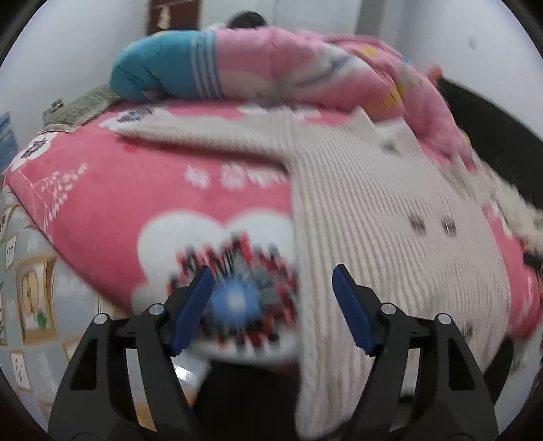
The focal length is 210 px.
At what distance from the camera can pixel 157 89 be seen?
54.7cm

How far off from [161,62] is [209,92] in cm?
19.6

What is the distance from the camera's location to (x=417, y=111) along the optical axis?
0.58 meters

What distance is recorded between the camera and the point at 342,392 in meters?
0.12

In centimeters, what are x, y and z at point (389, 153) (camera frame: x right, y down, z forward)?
(28.6, -16.1, 43.7)

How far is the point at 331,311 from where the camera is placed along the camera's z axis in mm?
181

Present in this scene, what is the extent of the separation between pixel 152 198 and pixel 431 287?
0.38m

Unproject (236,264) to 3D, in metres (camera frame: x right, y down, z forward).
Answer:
(-0.035, 0.044, 0.206)

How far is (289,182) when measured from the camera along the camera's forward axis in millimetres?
305

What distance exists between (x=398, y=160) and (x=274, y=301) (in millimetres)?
438

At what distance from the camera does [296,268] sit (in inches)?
8.29

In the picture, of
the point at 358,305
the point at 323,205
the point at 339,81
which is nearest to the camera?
the point at 358,305

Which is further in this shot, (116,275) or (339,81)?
(339,81)

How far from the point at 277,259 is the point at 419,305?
0.18 metres

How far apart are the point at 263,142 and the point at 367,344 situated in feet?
1.16

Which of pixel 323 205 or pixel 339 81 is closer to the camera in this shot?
pixel 323 205

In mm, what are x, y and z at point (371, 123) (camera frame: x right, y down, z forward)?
(270, -264, 483)

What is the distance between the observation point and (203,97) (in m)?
0.58

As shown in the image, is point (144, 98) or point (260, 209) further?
point (144, 98)

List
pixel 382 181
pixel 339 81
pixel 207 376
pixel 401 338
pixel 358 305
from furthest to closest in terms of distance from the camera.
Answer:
1. pixel 339 81
2. pixel 382 181
3. pixel 207 376
4. pixel 358 305
5. pixel 401 338

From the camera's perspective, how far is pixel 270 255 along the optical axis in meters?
0.22

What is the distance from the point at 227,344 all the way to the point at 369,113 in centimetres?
78.9

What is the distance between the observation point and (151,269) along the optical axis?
19.2 centimetres
